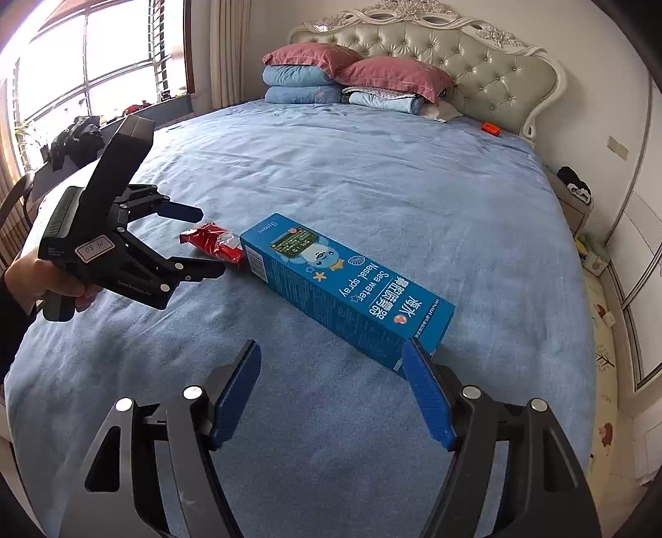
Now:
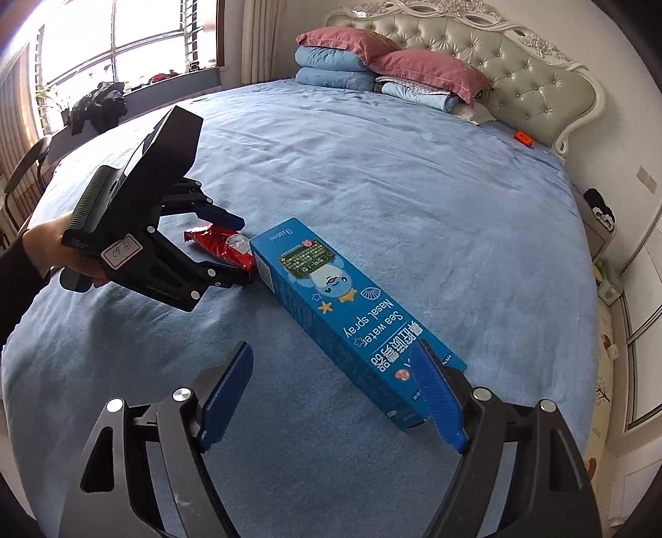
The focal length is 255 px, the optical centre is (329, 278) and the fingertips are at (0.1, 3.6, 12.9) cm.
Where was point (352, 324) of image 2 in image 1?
[346, 285]
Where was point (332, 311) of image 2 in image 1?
[325, 278]
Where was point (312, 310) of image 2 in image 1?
[308, 281]
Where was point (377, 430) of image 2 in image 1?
[387, 389]
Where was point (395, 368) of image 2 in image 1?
[392, 315]
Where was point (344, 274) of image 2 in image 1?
[330, 249]
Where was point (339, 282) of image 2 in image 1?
[327, 255]
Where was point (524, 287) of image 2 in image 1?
[505, 255]
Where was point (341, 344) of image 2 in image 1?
[339, 306]
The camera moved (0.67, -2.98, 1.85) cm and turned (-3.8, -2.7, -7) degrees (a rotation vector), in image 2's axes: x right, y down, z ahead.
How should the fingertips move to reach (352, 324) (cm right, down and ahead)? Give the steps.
Same point in image 1: (346, 285)
Lens distortion: small
Corrected for the turn = (346, 285) rotated by (3.8, 2.7, 7) degrees = (358, 271)
Disparity in y = 271 − 324 = -53 px
Pixels from centre = 271 − 278 = -7 px
Depth = (focal length × move down − pixels from centre × move ahead) ÷ disparity = (255 × (-2.98) − (-7) × 1.85) ÷ (-53) = (-759.9 − (-12.95)) ÷ (-53) = -746.95 ÷ (-53) = 14.1 cm
Right of the camera = (x − centre x) × depth ÷ focal length = (352 − 329) × 14.1 ÷ 255 = 1.3 cm
Down from the camera = (y − centre y) × depth ÷ focal length = (324 − 278) × 14.1 ÷ 255 = 2.5 cm
From the fingertips = (right, down, depth) − fingertips = (1.3, 2.5, 14.1) − (0.1, 3.6, 12.9) = (1.2, -1.1, 1.2) cm
Between the fingers? maybe
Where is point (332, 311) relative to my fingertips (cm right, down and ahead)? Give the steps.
Same point in image 1: (325, 278)
Lens distortion: small
Corrected for the turn = (325, 278) rotated by (3.8, 2.7, 7) degrees = (338, 261)
Disparity in y = 261 − 311 = -50 px
Pixels from centre = 261 − 278 = -17 px
Depth = (focal length × move down − pixels from centre × move ahead) ÷ disparity = (255 × (-2.98) − (-17) × 1.85) ÷ (-50) = (-759.9 − (-31.45)) ÷ (-50) = -728.45 ÷ (-50) = 14.6 cm
Right of the camera = (x − centre x) × depth ÷ focal length = (332 − 329) × 14.6 ÷ 255 = 0.2 cm
Down from the camera = (y − centre y) × depth ÷ focal length = (311 − 278) × 14.6 ÷ 255 = 1.9 cm
From the fingertips = (right, down, depth) − fingertips = (0.2, 1.9, 14.6) − (0.1, 3.6, 12.9) = (0.1, -1.7, 1.7) cm
Between the fingers? no
